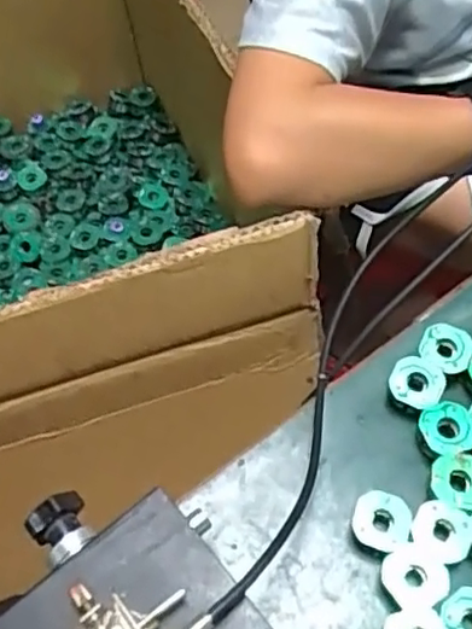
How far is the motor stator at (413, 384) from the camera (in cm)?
44.3
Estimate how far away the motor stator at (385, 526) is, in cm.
40.9
